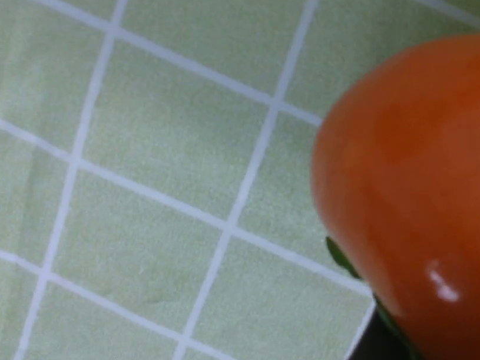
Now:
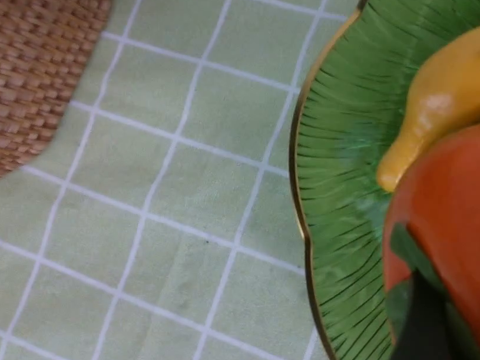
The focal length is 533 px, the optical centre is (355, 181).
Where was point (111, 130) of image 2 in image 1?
out of view
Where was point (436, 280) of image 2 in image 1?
on the gripper
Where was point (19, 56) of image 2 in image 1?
out of view
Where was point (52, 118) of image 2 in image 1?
out of view
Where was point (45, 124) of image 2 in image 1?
out of view
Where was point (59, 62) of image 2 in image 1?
out of view
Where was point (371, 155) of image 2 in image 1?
out of view
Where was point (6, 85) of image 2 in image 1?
out of view
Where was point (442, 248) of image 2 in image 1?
moved
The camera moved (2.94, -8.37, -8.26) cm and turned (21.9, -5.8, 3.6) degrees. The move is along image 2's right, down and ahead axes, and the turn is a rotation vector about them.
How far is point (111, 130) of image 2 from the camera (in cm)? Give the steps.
Same point in image 1: out of view, so can't triangulate
Depth ≈ 27.2 cm
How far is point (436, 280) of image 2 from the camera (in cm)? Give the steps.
Same point in image 1: it moves with the camera, so can't triangulate
Depth ≈ 10.4 cm
